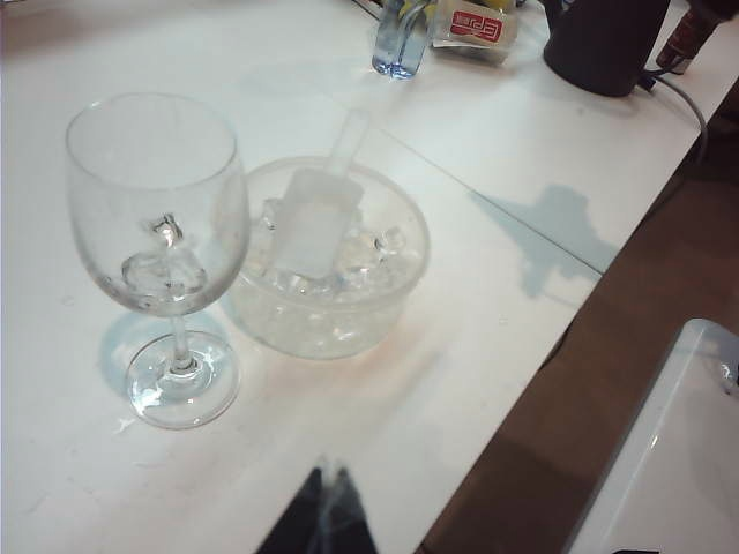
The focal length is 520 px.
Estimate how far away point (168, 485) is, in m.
0.316
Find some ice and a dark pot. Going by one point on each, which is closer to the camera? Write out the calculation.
Ice: at (360, 249), depth ≈ 42.3 cm
Dark pot: at (601, 40), depth ≈ 73.4 cm
Compare the depths: 42.3 < 73.4
Closer to the camera: ice
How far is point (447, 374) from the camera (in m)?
0.409
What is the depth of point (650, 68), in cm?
86.3
